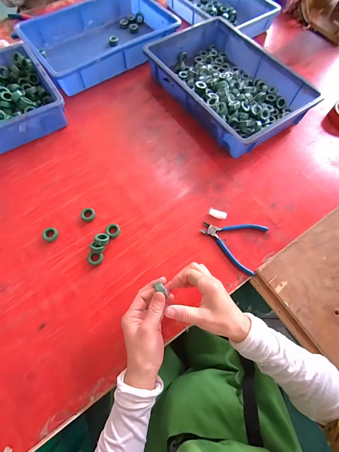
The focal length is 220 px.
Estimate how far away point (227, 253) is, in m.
0.48
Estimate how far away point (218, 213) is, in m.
0.50
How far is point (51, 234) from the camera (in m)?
0.47
